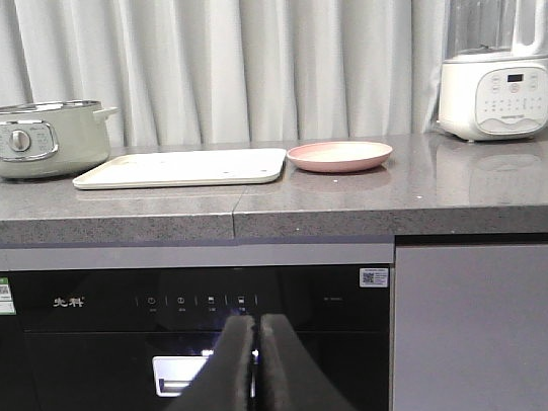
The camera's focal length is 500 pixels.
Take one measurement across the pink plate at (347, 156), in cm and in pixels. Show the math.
Actual span ≈ 18.0 cm
Edge pixels: (289, 159), (389, 154)
Span in pixels = √((389 - 289)² + (159 - 154)²) = 100 px
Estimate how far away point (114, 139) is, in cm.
137.5
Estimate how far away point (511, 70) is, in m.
1.009
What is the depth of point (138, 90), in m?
1.313
